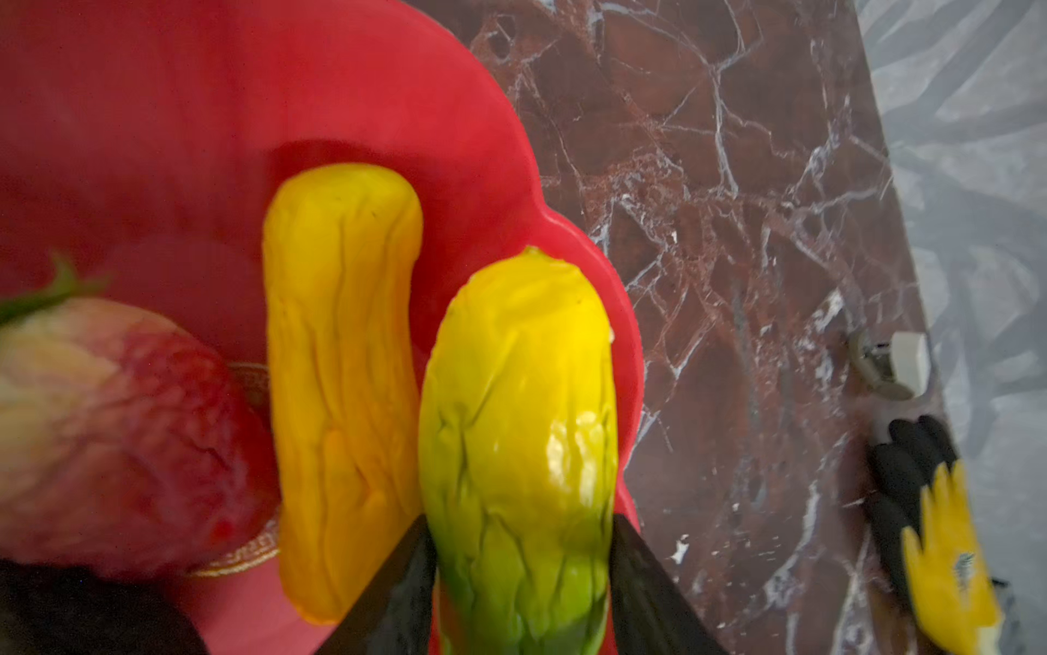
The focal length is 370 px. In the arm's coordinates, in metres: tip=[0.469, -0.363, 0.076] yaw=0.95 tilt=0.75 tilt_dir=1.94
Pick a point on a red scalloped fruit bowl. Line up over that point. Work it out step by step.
Red scalloped fruit bowl: at (169, 105)
Where the gripper would land: (518, 538)
Error right in the picture: about -0.087 m
Error up in the picture: about 0.104 m
Picture right, in the arm's axes = (cos(yaw), sin(yaw)) = (cos(0.95), sin(0.95)) = (0.582, 0.813)
Picture up, in the arm's axes = (-sin(yaw), cos(yaw)) = (-0.813, 0.582)
Move = error right * picture right + error up * picture up = -0.087 * (0.582, 0.813) + 0.104 * (-0.813, 0.582) = (-0.135, -0.010) m
Goal = tip + move = (0.469, -0.363) + (-0.135, -0.010) = (0.334, -0.373) m
Length of the move = sqrt((-0.135)^2 + (-0.010)^2) = 0.135 m
Lined up to begin with (within 0.02 m)? 0.135 >= 0.02, so no
